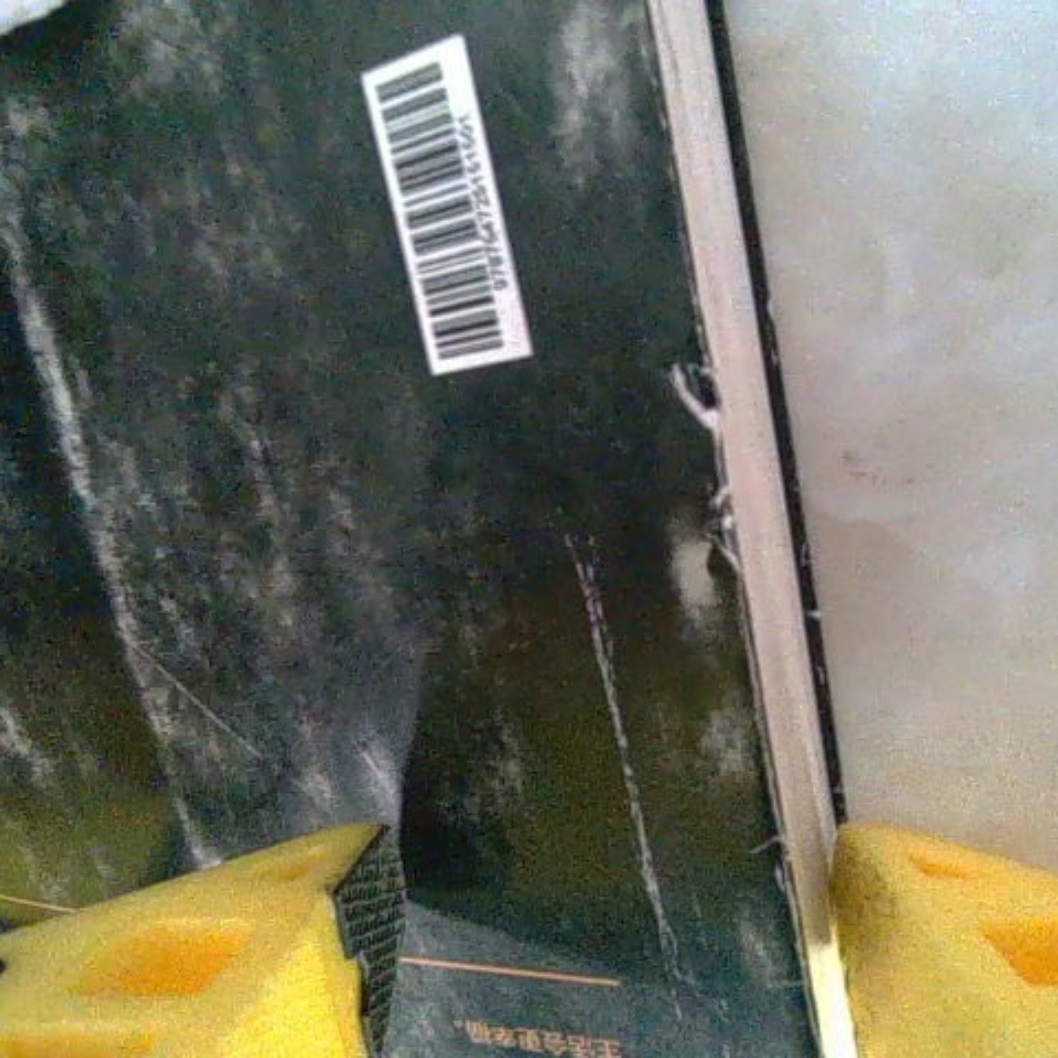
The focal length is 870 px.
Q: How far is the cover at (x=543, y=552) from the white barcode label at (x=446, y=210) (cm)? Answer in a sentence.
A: The Euclidean distance from the cover at (x=543, y=552) to the white barcode label at (x=446, y=210) measures 3.6 cm.
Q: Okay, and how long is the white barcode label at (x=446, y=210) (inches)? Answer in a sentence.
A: The physical length of the white barcode label at (x=446, y=210) comes to roughly 1.2 in.
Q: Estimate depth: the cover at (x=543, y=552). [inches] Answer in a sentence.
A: The distance between the lens and the cover at (x=543, y=552) is 3.5 in.
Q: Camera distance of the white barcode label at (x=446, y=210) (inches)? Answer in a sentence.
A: Seen from the camera, the white barcode label at (x=446, y=210) lies at a depth of 3.4 in.
